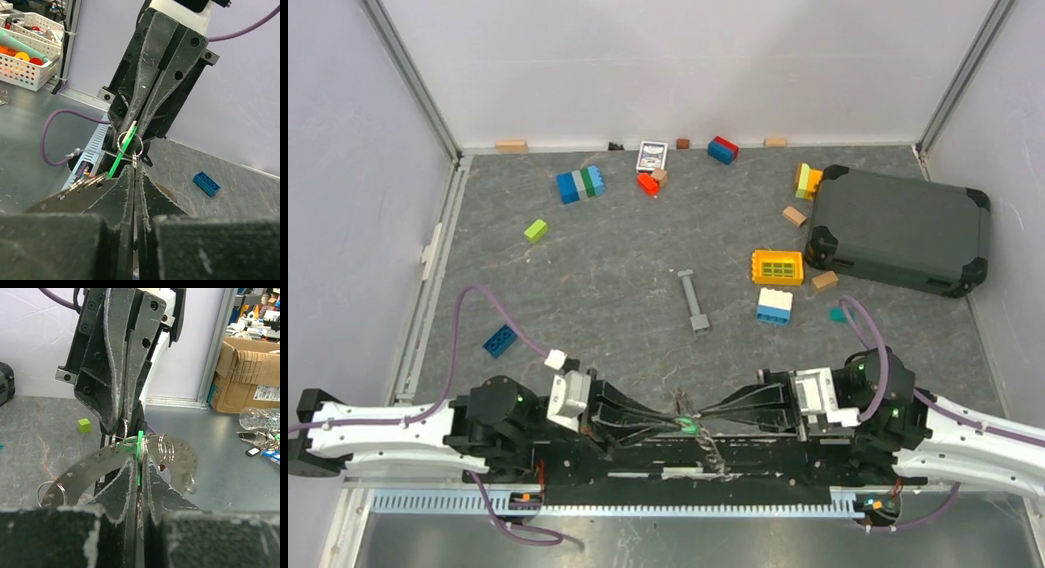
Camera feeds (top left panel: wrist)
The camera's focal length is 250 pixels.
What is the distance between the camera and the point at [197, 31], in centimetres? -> 22.0 centimetres
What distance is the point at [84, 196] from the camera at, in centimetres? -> 16.0 centimetres
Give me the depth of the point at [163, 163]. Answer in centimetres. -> 67.2 centimetres
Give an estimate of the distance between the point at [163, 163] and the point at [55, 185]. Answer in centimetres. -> 29.1 centimetres
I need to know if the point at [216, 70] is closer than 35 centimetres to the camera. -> No
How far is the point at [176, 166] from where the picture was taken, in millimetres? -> 679 millimetres
